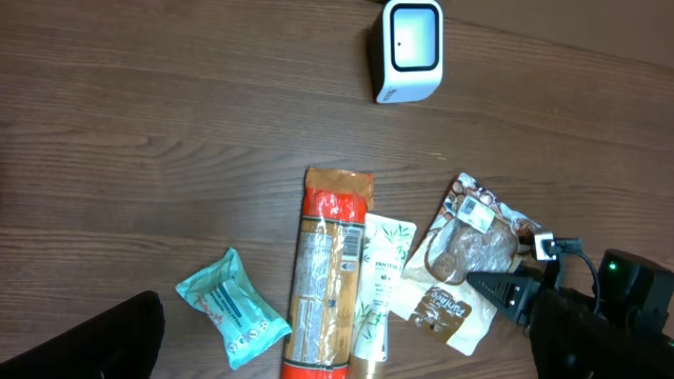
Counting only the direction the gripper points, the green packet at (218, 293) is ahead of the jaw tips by 23.8 cm.
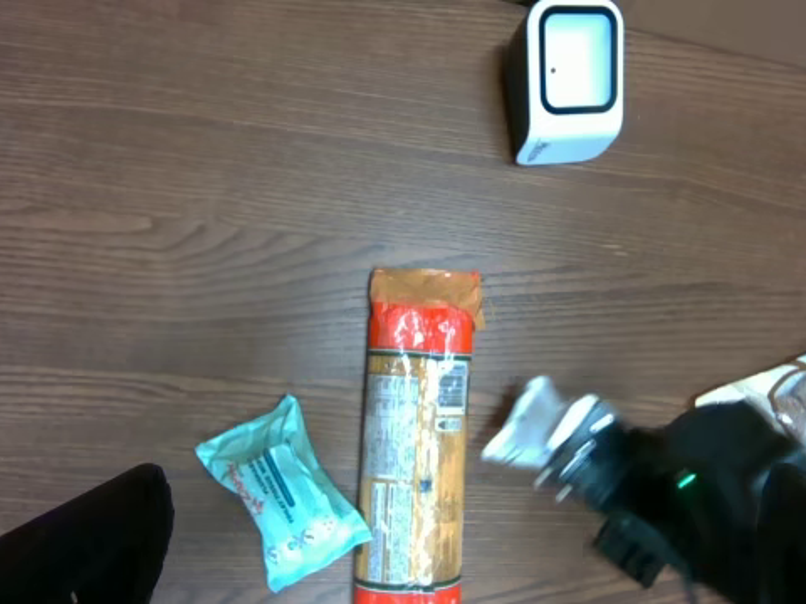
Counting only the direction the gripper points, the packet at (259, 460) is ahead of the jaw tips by 24.0 cm.
